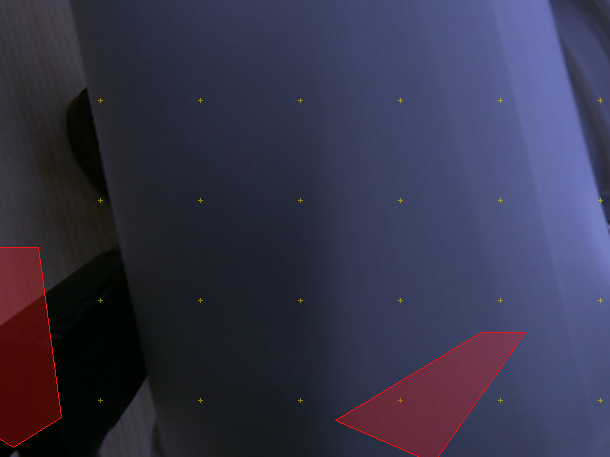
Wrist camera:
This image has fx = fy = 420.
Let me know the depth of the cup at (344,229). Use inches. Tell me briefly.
It's 1.9 inches away.

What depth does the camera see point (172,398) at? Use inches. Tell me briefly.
Depth: 2.6 inches.

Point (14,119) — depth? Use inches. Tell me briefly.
About 8.7 inches from the camera.

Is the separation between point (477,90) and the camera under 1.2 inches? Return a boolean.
false

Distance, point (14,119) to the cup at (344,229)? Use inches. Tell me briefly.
Roughly 9.3 inches in a straight line.

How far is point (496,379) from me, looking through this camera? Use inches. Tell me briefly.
I'd say 2.1 inches.

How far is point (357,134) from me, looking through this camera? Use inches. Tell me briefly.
1.8 inches from the camera.

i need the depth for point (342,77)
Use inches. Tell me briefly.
It's roughly 2.0 inches from the lens.

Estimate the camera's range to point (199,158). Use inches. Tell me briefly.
That's 2.0 inches.

